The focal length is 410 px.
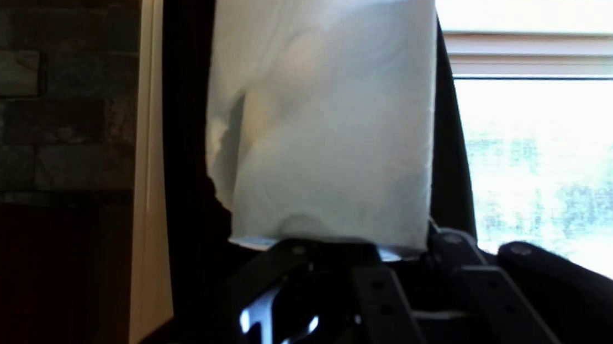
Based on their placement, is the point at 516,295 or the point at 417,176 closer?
the point at 516,295

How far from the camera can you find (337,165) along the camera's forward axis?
0.132 metres

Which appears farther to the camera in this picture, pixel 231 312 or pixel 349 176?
pixel 349 176

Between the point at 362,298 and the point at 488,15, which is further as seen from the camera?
the point at 488,15

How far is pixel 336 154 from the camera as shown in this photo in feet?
0.435

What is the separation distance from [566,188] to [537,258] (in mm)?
566

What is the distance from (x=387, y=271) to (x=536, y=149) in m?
0.582

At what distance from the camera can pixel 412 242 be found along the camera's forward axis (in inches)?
5.16

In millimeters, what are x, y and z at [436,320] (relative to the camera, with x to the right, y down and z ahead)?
(30, 34, 94)

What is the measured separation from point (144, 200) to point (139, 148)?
0.055 m

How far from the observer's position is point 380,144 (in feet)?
0.433

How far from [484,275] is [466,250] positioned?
0.021 metres

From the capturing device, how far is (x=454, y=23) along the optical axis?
538 mm

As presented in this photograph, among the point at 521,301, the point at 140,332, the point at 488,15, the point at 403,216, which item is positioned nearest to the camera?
the point at 521,301

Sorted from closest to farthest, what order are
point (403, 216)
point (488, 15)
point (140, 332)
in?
point (403, 216) → point (140, 332) → point (488, 15)

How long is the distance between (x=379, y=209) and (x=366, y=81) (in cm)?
4.2

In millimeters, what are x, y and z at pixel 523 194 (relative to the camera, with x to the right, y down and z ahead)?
(312, 32, 582)

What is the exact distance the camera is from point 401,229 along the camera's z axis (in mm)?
128

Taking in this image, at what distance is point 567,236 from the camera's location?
1.903 ft

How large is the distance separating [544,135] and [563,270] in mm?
564

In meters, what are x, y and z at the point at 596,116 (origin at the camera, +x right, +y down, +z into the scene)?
(0.428, -0.082, 0.602)

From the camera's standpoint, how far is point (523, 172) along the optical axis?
0.585m

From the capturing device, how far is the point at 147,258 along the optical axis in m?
0.411
